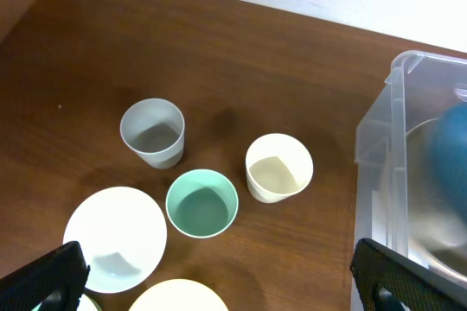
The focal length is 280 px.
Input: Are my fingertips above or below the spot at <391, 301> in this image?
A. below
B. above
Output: B
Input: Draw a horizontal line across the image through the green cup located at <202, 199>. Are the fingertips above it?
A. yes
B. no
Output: B
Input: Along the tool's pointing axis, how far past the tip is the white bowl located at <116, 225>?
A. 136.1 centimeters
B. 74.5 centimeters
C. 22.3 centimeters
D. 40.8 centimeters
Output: C
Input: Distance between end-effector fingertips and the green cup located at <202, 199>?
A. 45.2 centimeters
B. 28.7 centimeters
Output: B
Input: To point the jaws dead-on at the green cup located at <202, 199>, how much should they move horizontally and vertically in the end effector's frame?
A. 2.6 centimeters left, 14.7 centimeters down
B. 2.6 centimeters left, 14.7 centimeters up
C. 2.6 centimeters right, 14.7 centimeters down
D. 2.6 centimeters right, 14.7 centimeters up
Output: A
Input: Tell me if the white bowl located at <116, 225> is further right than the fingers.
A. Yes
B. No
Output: B
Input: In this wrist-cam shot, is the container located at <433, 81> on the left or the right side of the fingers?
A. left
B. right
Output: B
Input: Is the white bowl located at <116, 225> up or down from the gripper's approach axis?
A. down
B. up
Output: A
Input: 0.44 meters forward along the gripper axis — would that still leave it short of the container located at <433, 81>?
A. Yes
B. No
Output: B
